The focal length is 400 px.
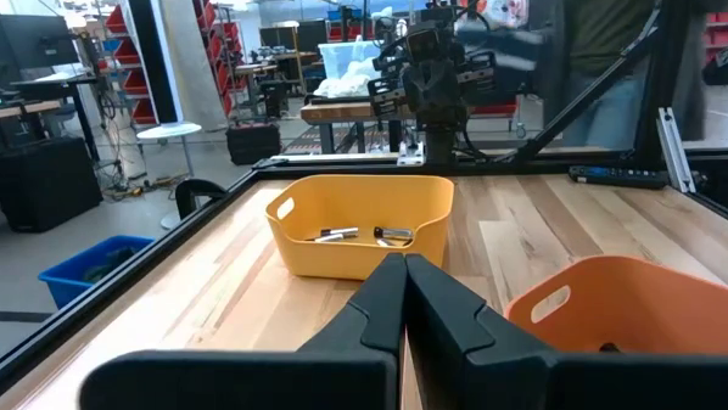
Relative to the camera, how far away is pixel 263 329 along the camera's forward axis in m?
0.372

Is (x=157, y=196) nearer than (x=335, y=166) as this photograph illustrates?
No

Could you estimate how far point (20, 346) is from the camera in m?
0.355

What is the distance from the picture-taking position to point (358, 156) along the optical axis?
867mm

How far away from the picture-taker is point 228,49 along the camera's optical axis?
4.413 metres

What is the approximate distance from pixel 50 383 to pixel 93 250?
2022 mm

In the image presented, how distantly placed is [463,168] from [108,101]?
389.3cm

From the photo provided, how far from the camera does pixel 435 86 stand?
53.3 cm

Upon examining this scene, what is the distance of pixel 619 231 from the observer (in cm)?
48.6

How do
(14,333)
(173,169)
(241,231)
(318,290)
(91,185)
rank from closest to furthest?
(318,290), (241,231), (14,333), (91,185), (173,169)

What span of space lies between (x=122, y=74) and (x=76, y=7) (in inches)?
29.73

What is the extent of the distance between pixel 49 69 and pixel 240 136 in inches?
73.46

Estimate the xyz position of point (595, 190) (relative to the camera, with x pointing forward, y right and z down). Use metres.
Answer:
(0.619, 0.371, -0.023)

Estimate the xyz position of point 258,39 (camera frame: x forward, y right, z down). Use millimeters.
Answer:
(4558, -1214, -1911)

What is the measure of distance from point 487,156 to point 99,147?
3983 mm

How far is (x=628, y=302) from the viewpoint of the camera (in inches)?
9.71

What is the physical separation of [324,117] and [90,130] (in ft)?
9.605

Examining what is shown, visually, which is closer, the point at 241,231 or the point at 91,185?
the point at 241,231

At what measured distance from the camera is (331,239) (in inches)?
20.14

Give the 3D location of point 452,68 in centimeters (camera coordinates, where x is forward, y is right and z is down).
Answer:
(53.9, 12.2, -18.8)

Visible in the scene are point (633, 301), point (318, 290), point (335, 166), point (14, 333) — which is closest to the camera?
point (633, 301)

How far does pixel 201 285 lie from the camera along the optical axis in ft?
1.473

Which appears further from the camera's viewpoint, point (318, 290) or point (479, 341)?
point (318, 290)
